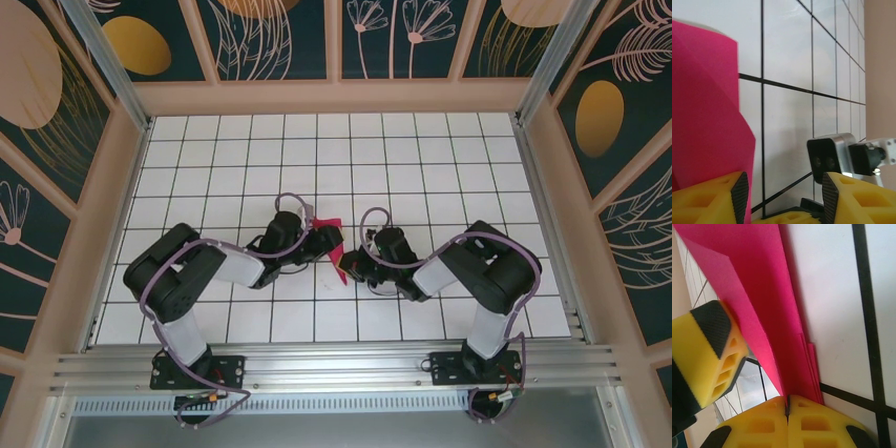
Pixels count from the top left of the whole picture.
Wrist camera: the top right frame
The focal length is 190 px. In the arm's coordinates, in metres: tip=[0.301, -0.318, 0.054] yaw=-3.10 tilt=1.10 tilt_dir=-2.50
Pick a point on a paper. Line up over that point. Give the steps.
Paper: pixel (690, 103)
Going straight down, the gripper lands at: (741, 172)
Offset right in the picture ≈ -0.029 m
Offset up in the picture ≈ 0.038 m
Picture right, in the arm's axes = (cos(yaw), sin(yaw)) = (cos(-3.10), sin(-3.10)) = (-0.999, -0.042)
Picture up, in the arm's axes = (-sin(yaw), cos(yaw)) = (0.042, -0.999)
Move = offset right · picture right + offset up · picture up = -0.029 · (-0.999, -0.042) + 0.038 · (0.042, -0.999) = (0.031, -0.037) m
Target = tip + move = (0.301, -0.318) + (0.031, -0.037) = (0.332, -0.355) m
Length of the move = √(0.031² + (-0.037)²) = 0.048 m
Lined up before the move (within 0.02 m)? 0.048 ≥ 0.02, so no
